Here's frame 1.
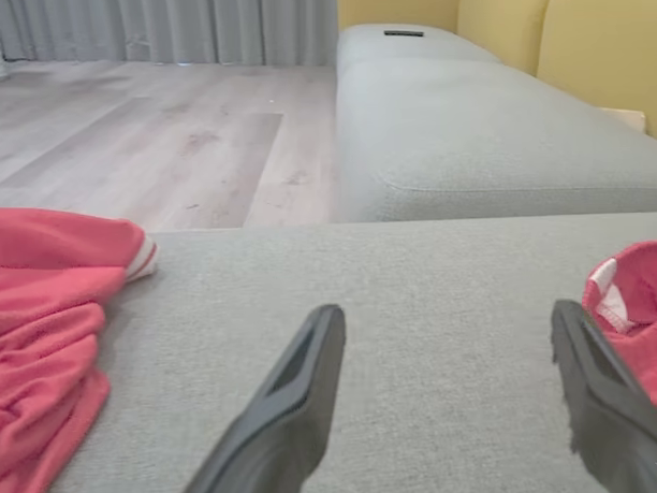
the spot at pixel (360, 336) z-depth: 0.32m
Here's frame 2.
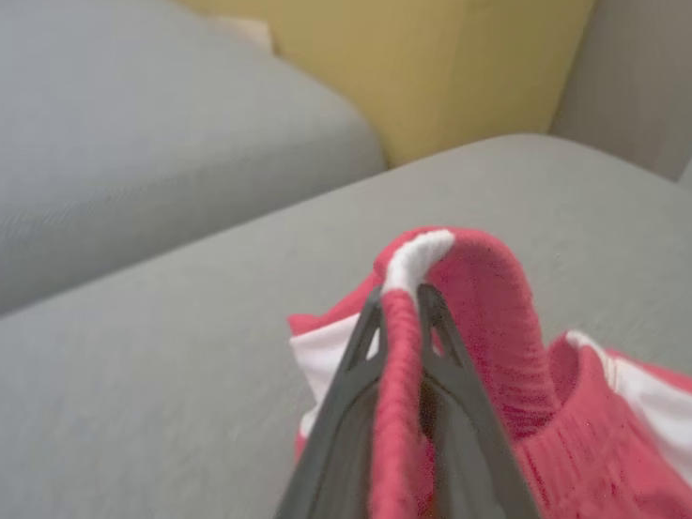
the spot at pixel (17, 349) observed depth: 0.25m
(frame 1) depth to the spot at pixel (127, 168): 1.85m
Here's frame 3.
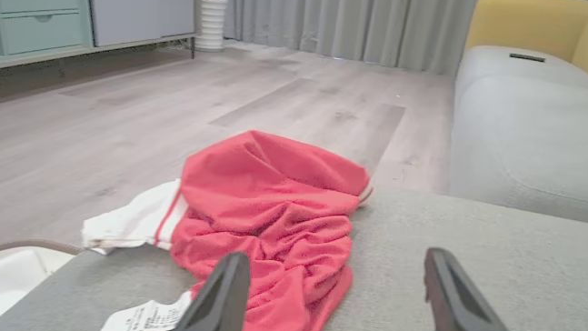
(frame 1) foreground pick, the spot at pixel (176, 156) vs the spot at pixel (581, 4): the spot at pixel (581, 4)
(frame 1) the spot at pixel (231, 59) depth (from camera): 3.78m
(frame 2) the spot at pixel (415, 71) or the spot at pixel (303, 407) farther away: the spot at pixel (415, 71)
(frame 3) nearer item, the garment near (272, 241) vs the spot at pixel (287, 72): the garment near (272, 241)
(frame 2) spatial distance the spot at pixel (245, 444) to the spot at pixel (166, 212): 0.32m
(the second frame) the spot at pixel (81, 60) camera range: 0.59m
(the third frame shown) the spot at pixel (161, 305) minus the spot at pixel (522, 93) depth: -0.91m
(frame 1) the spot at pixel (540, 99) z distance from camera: 1.05m
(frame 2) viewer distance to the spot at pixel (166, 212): 0.47m
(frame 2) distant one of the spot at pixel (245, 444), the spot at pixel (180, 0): the spot at pixel (180, 0)
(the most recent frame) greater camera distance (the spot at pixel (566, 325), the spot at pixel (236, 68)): the spot at pixel (236, 68)
